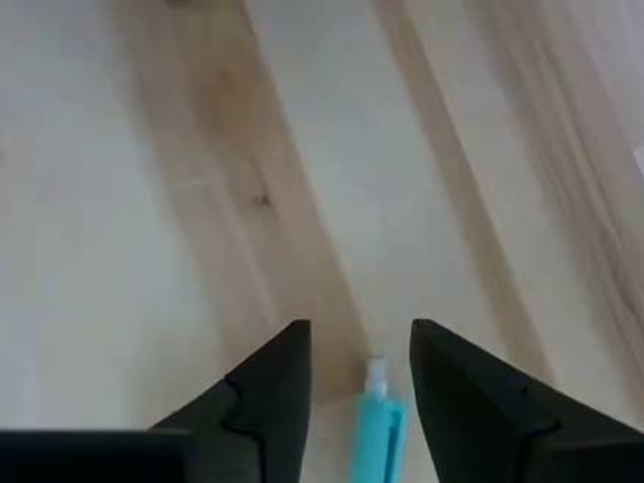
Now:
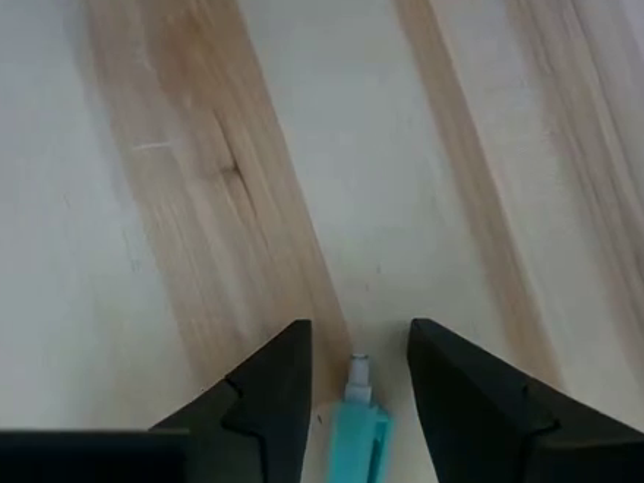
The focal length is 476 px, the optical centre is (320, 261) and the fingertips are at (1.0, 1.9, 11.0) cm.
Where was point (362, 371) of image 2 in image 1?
[380, 369]
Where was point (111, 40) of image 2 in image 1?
[160, 100]
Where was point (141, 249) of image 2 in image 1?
[188, 269]
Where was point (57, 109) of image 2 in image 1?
[117, 156]
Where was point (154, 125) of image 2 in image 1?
[195, 165]
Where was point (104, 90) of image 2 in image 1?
[153, 138]
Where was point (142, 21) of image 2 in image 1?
[185, 84]
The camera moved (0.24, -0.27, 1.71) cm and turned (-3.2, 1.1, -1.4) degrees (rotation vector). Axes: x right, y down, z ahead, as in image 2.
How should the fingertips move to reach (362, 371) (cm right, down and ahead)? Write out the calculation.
Match in image 1: (380, 369)
Lens distortion: small
Corrected for the turn = (380, 369) rotated by (3.2, -1.1, 1.4) degrees = (368, 342)
Disparity in y = 342 - 371 = -29 px
Pixels from centre = 342 - 261 = 81 px
Depth = (focal length × move down - pixels from centre × move ahead) / disparity = (476 × (-0.27) - 81 × 1.71) / (-29) = (-128.52 - 138.51) / (-29) = -267.03 / (-29) = 9.2 cm
Right of the camera = (x - centre x) × depth / focal length = (362 - 320) × 9.2 / 476 = 0.8 cm
Down from the camera = (y - centre y) × depth / focal length = (371 - 261) × 9.2 / 476 = 2.1 cm
Offset = (right, down, depth) - fingertips = (0.8, 2.1, 9.2) - (1.0, 1.9, 11.0) = (-0.2, 0.2, -1.8) cm
Would closing now pinch that exact spot? yes
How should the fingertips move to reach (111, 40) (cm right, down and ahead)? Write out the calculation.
Match in image 1: (160, 100)
Lens distortion: small
Corrected for the turn = (160, 100) rotated by (3.2, -1.1, 1.4) degrees = (151, 64)
Disparity in x = 151 - 111 = 40 px
Pixels from centre = 151 - 320 = -169 px
Depth = (focal length × move right - pixels from centre × move ahead) / disparity = (476 × 0.24 - (-169) × 1.71) / 40 = (114.24 - (-288.99)) / 40 = 403.23 / 40 = 10.1 cm
Right of the camera = (x - centre x) × depth / focal length = (111 - 320) × 10.1 / 476 = -4.4 cm
Down from the camera = (y - centre y) × depth / focal length = (40 - 261) × 10.1 / 476 = -4.7 cm
Offset = (right, down, depth) - fingertips = (-4.4, -4.7, 10.1) - (1.0, 1.9, 11.0) = (-5.4, -6.6, -0.9) cm
Would closing now pinch that exact spot? no
